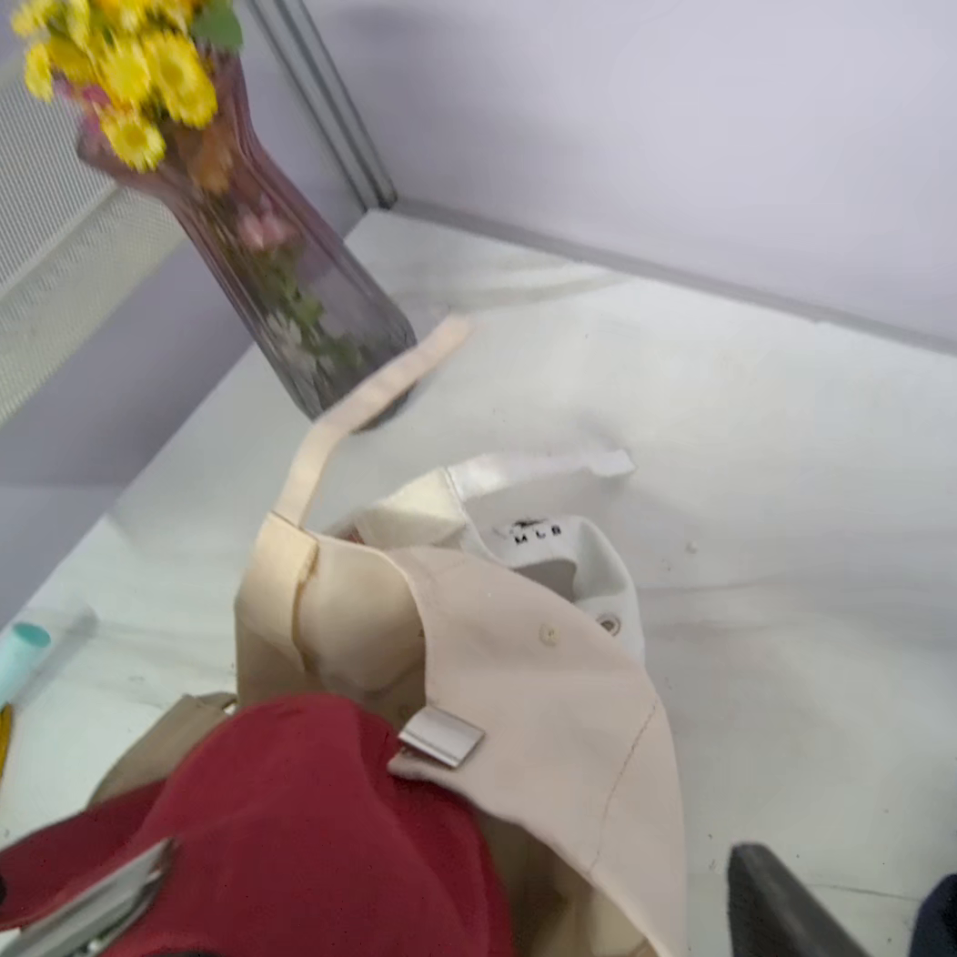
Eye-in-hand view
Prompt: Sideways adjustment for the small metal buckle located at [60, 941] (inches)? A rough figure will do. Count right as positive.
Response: -3

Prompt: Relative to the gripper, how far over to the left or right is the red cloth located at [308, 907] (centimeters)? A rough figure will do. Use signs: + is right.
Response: -3

